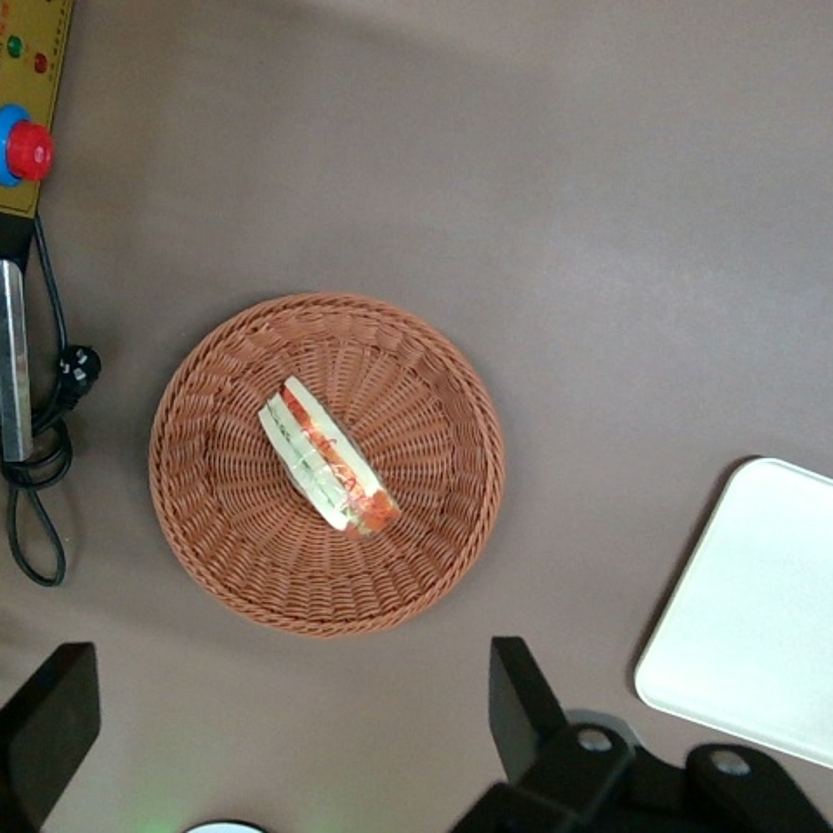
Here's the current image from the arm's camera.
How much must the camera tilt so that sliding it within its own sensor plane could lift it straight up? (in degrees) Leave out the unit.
79
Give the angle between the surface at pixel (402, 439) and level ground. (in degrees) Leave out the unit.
1
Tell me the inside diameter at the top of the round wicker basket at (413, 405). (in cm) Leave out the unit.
27.4
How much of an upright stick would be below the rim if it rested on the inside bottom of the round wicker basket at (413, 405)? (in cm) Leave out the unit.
4.4
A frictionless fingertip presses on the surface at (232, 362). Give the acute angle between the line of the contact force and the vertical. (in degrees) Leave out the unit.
55
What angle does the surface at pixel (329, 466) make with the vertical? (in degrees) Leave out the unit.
45
